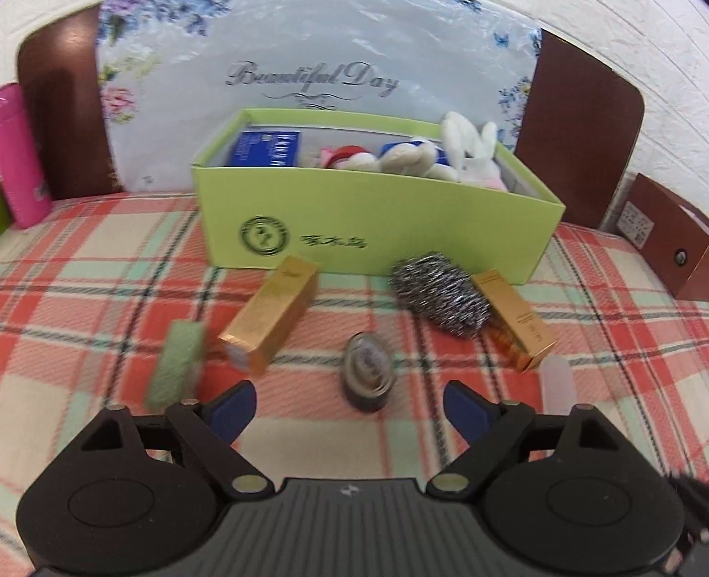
Tell me the distance from the viewpoint to the plaid cloth near column 102, row 267. (in centimetres) -> 24.1 centimetres, roughly.
From the camera's point of view, how much farther is the blue carton near column 267, row 148 than the spot at pixel column 147, row 373 in centimetres? -> Looks like 8.4 centimetres.
Can you tell me whether the dark tape roll near column 368, row 377 or the spot at pixel column 264, row 117 is closer to the camera? -> Pretty sure it's the dark tape roll near column 368, row 377.
does the spot at pixel column 213, row 416 sit further than 20 centimetres away from the lens -> Nope.
Compute the depth of the spot at pixel column 292, row 358 in camera coordinates. (in centimetres) -> Its depth is about 20.9 centimetres.
Quick sanity check: the spot at pixel column 73, row 193 more than 20 centimetres out from the camera? -> Yep.
Give me the range from the camera to the spot at pixel column 227, row 117. (in centimetres) -> Roughly 31.2 centimetres.
